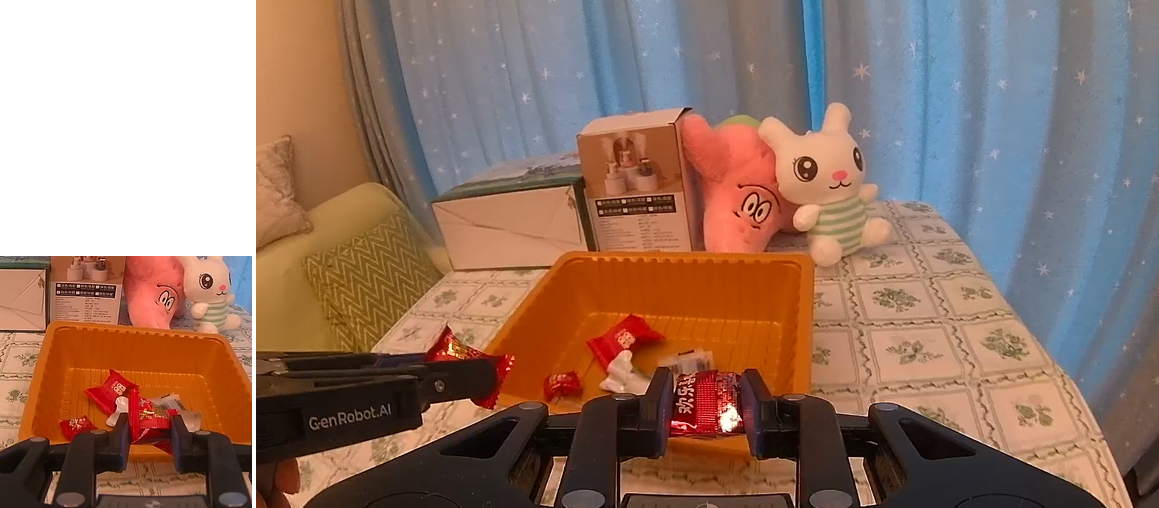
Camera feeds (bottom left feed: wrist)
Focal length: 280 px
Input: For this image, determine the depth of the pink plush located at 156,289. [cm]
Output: Roughly 50.5 cm.
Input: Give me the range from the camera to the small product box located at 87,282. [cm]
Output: Roughly 46.9 cm.
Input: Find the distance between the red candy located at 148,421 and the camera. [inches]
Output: Roughly 5.6 in.
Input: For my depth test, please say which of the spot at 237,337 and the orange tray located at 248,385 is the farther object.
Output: The spot at 237,337.
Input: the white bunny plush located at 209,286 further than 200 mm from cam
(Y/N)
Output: Y.
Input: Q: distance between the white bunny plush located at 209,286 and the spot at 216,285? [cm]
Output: Roughly 1.7 cm.
